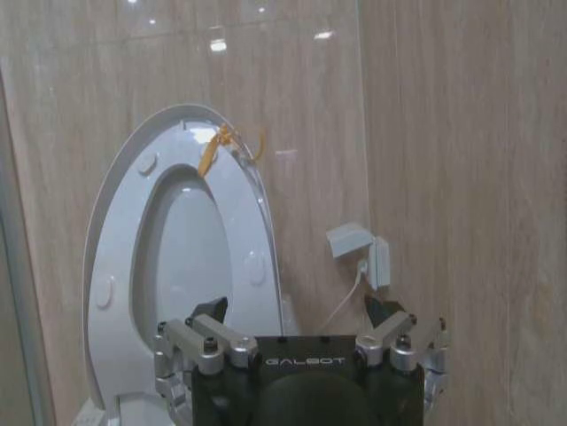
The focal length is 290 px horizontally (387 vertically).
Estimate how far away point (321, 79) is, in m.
0.880
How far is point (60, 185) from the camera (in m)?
0.865
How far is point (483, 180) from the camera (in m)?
0.425
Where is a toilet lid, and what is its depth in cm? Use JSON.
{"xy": [178, 240], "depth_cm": 62.3}
